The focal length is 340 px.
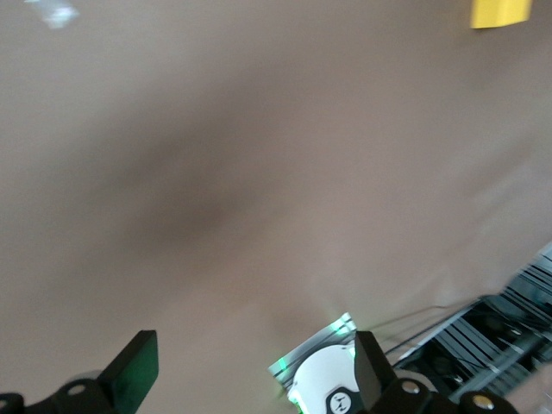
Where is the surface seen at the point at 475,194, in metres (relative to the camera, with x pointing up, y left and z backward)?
(0.033, -0.400, -0.675)

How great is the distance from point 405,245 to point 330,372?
288 millimetres

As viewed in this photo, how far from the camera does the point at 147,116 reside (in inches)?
15.68

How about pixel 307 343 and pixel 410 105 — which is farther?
pixel 307 343

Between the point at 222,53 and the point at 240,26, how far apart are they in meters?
0.038

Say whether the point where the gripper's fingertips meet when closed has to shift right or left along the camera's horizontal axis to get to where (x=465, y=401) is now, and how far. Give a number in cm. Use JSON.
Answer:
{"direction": "right", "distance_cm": 6.5}

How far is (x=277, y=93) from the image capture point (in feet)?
1.462

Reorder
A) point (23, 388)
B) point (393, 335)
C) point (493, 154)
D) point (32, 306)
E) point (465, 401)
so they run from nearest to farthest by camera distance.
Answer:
1. point (465, 401)
2. point (32, 306)
3. point (23, 388)
4. point (493, 154)
5. point (393, 335)

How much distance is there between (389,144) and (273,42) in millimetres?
249

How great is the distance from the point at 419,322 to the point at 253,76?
66.8 cm

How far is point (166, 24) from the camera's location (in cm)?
36.9

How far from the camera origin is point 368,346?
5.27 inches

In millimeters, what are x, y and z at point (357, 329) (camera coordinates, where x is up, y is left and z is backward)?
(-250, -166, -704)

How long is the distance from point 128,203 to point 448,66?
1.720ft

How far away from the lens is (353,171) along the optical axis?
1.774 feet

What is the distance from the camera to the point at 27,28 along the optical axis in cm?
32.9

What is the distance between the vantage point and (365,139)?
1.724 feet

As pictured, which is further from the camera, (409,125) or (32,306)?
(409,125)

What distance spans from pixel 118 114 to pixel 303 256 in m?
0.350

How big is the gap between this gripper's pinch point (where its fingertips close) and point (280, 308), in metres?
0.450

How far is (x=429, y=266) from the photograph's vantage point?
712 mm

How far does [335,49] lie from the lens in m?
0.452

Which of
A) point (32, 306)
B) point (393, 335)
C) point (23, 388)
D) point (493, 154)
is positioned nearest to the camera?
point (32, 306)

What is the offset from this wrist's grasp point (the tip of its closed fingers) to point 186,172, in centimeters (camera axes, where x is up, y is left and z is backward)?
(11.2, 11.2, -27.9)

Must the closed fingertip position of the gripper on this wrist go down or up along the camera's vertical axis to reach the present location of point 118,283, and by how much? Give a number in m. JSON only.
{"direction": "down", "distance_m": 0.040}

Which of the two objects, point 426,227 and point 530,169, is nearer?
point 426,227

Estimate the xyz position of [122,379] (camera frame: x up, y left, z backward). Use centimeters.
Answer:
(-5.9, 5.5, -11.7)
